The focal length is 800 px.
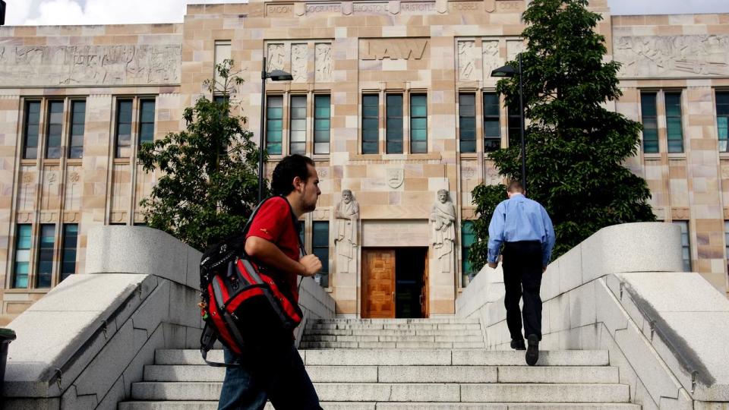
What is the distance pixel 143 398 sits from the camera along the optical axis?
7898mm

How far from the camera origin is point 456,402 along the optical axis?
25.0 ft

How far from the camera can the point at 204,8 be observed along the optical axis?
1104 inches

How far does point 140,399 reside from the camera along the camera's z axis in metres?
7.90

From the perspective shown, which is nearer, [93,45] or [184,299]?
[184,299]

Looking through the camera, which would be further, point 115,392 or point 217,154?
point 217,154

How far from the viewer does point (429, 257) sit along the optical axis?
25.6 metres

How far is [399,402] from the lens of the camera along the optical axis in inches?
302

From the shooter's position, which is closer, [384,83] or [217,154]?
[217,154]

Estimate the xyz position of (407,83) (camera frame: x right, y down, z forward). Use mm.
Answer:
(1449, -4090, 26938)

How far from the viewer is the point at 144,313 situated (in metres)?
8.46

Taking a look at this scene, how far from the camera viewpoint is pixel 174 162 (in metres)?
22.6

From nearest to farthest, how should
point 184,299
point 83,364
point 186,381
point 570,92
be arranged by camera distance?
point 83,364 < point 186,381 < point 184,299 < point 570,92

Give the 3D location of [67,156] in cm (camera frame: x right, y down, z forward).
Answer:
(-1021, -168, 2739)

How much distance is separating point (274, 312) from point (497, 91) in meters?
18.3

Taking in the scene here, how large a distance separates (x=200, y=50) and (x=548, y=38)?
1219cm

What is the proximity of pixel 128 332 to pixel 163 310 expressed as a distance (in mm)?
1046

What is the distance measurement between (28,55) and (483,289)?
19.6 meters

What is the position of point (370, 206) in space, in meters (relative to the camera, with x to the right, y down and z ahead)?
(0.21, 0.06, 26.03)

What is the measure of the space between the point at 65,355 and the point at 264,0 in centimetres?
2284

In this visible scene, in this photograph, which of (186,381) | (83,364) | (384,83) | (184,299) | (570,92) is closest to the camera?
(83,364)

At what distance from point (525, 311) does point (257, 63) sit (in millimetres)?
20580

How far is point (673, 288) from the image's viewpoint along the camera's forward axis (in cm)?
774
